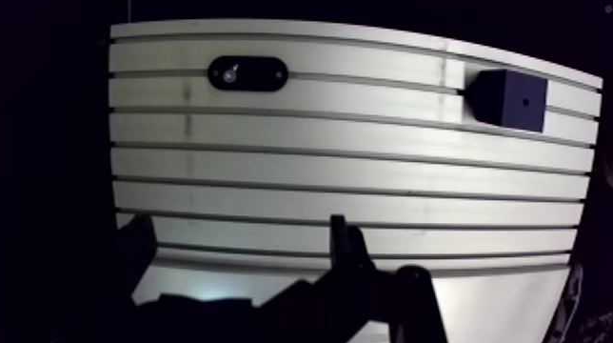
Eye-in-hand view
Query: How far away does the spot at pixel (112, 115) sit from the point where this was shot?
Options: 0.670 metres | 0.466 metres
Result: 0.466 metres
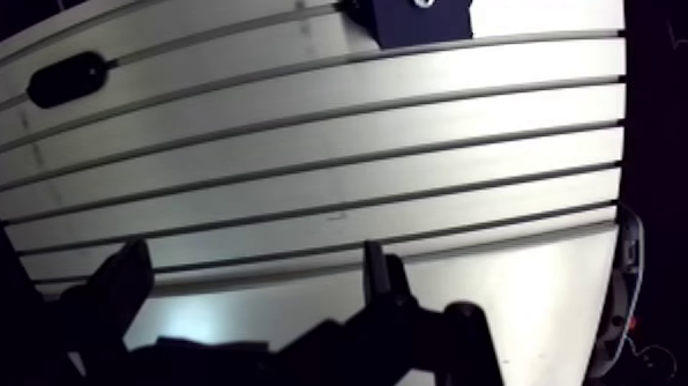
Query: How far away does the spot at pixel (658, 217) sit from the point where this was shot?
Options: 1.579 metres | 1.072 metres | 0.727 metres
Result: 1.579 metres
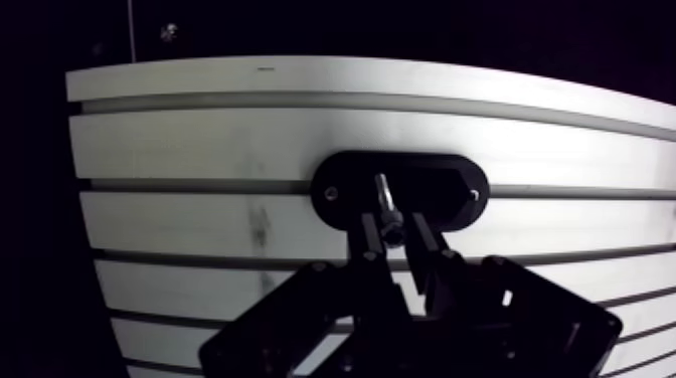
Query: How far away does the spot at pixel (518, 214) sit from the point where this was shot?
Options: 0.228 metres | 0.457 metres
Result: 0.228 metres
